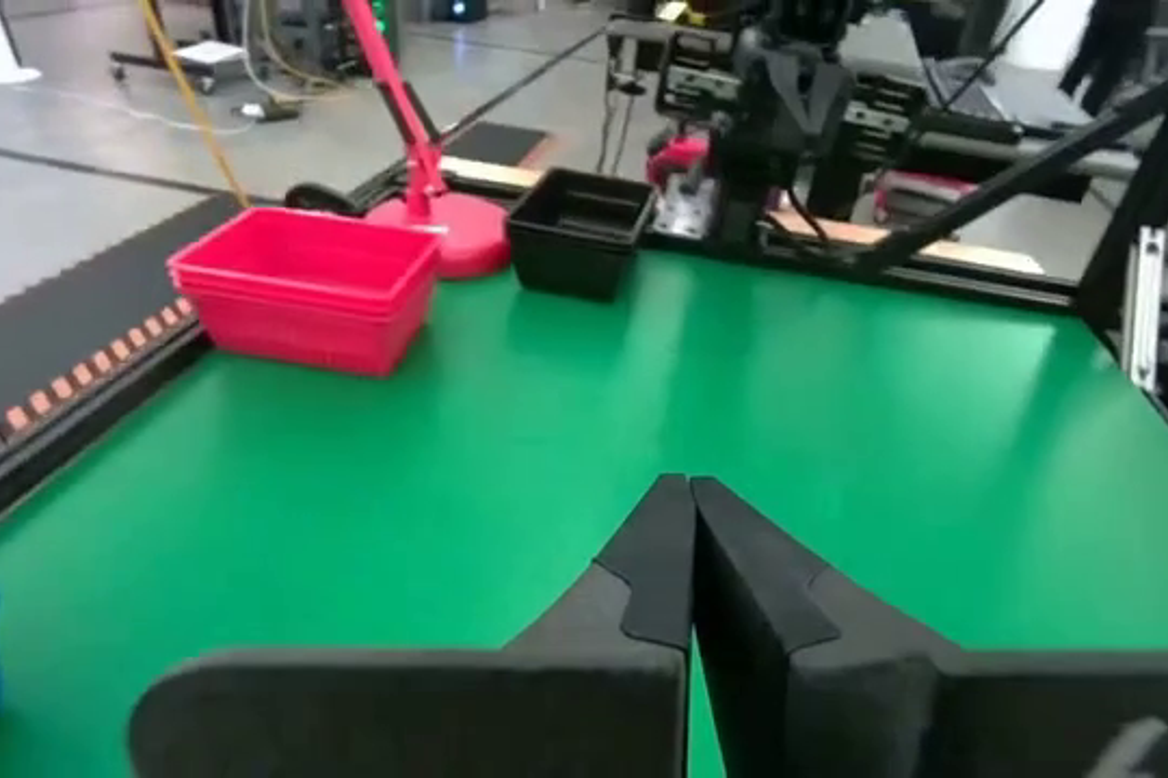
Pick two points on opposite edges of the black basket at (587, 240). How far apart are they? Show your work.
Real size ≈ 10.3 cm
Edge pixels: (510, 222), (633, 244)
Size in pixels = √((633 - 510)² + (244 - 222)²) = 125 px
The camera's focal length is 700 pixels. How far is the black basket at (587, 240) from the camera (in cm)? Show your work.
Distance = focal length · real size / size in pixels = 700 · 10.3 / 125 = 57.7 cm
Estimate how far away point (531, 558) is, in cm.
37.5
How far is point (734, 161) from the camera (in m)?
0.670
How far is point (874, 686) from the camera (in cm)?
4.3
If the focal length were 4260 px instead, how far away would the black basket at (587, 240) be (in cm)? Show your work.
Distance = focal length · real size / size in pixels = 4260 · 10.3 / 125 = 351.0 cm
